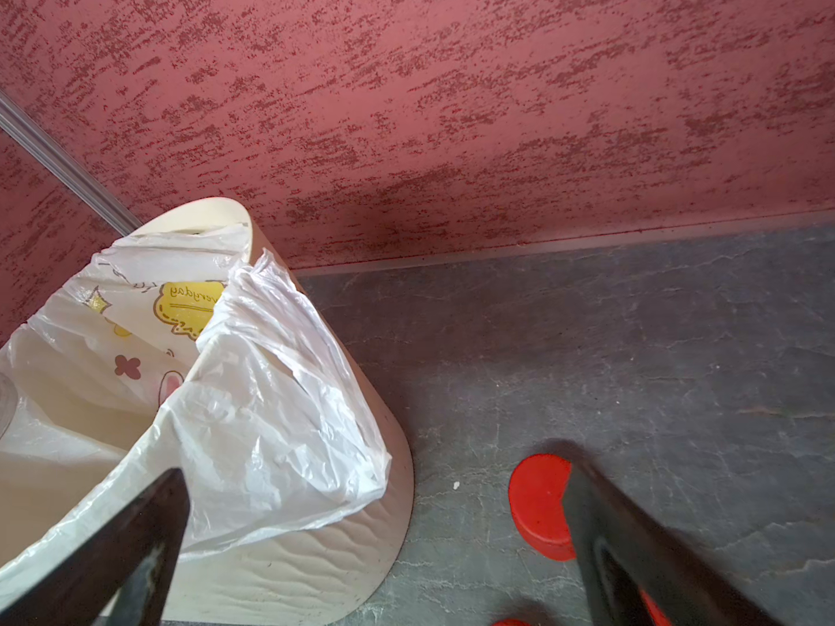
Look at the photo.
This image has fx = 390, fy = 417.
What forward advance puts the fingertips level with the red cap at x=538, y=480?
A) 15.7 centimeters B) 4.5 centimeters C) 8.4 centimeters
A
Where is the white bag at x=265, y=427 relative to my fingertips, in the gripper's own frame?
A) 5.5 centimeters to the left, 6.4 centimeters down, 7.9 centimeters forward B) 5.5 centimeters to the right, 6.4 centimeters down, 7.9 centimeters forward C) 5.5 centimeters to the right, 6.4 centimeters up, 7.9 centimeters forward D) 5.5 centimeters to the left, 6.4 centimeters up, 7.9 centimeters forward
A
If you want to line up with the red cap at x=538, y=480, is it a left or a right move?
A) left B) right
B
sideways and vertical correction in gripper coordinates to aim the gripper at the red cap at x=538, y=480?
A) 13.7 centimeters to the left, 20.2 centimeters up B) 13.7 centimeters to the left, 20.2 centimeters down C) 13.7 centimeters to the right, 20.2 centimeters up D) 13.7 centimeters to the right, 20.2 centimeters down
D
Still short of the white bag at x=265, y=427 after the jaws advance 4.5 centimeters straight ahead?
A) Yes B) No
A
